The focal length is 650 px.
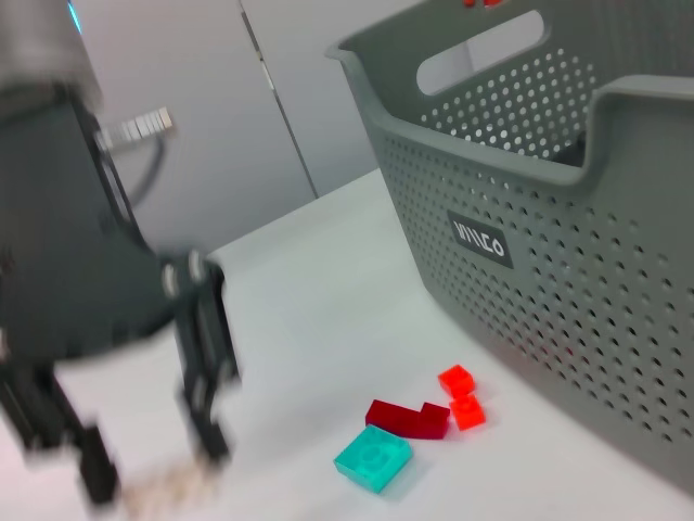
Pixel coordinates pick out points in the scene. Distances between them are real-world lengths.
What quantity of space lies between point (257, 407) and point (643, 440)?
9.99 inches

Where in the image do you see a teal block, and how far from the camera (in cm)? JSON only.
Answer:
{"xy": [374, 459], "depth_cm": 36.0}

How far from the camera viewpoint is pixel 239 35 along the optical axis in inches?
29.16

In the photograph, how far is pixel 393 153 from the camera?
1.301 ft

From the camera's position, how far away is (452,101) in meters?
0.48

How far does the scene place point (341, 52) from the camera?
389 millimetres

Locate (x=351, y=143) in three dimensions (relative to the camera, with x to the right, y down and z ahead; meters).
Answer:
(-0.002, -0.152, 0.828)

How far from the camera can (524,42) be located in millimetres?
696

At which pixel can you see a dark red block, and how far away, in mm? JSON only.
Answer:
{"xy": [407, 417], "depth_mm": 381}

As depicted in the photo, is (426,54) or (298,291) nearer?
(426,54)

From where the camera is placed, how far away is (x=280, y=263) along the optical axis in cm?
63.6

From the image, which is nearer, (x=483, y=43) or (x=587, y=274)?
(x=587, y=274)

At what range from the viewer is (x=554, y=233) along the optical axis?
0.27 metres

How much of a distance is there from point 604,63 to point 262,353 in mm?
344

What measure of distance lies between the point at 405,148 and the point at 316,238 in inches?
11.73

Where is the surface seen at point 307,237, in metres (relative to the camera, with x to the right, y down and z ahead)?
(-0.047, -0.028, 0.668)

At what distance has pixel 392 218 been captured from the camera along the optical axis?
0.64m

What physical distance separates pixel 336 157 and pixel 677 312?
2.085 feet

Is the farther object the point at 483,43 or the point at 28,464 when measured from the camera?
the point at 483,43
